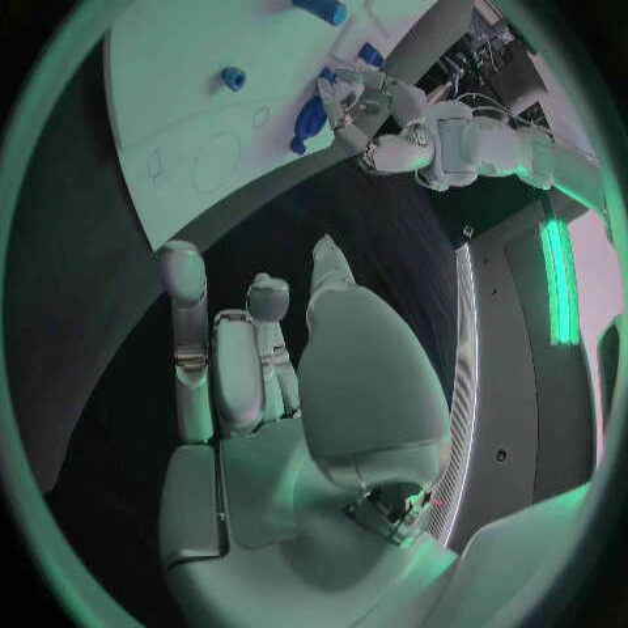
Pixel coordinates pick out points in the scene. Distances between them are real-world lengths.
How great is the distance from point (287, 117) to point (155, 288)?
10.21 inches

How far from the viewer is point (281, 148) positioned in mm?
217

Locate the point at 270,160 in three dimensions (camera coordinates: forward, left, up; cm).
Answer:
(21.8, 5.7, 18.1)

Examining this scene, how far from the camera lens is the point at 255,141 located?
16.5 cm

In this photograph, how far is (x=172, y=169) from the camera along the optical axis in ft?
0.34

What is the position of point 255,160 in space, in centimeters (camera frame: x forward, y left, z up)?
(19.3, 7.1, 16.2)

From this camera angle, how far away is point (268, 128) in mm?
163

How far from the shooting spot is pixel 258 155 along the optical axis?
18.9 centimetres

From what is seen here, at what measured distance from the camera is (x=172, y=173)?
0.11m

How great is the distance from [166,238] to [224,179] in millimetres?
88

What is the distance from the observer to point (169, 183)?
111 mm

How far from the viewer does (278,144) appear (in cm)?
20.2

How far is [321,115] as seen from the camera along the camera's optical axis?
7.55 inches

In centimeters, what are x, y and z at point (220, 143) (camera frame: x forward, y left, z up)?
(12.8, 8.7, 13.3)
